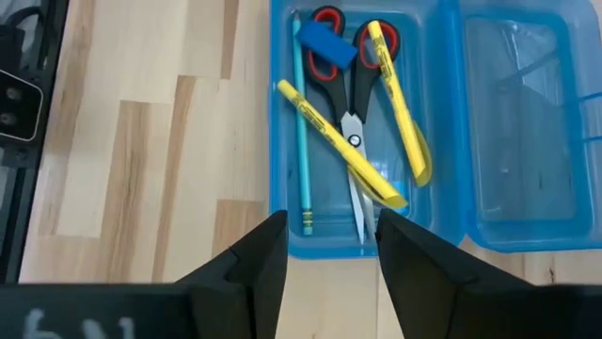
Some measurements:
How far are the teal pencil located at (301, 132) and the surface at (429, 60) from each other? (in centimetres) Somewhere around 12.7 cm.
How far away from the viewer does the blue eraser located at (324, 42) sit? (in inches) The camera is 9.6 in from the blue eraser located at (324, 42).
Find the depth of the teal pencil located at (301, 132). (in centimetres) 24.5 cm, roughly.
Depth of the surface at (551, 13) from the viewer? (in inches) 11.0 in.
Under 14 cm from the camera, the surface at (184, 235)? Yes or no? No
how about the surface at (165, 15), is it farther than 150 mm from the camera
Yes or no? Yes
